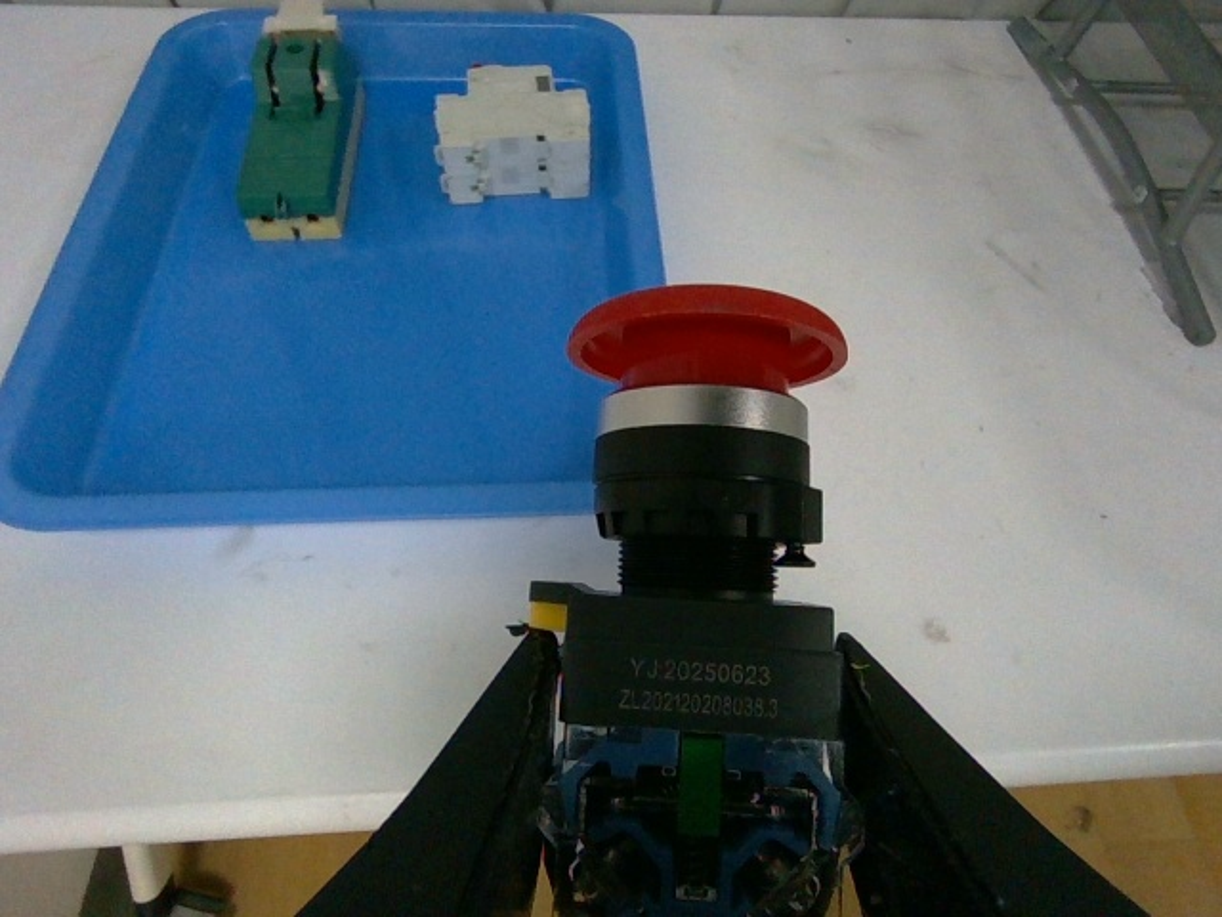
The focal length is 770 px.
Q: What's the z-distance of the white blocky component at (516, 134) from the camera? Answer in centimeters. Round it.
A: approx. 37 cm
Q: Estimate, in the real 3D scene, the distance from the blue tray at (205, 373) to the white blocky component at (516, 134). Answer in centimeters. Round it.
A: approx. 18 cm
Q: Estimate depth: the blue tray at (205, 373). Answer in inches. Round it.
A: approx. 13 in
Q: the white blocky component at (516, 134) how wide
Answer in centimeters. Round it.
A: approx. 7 cm
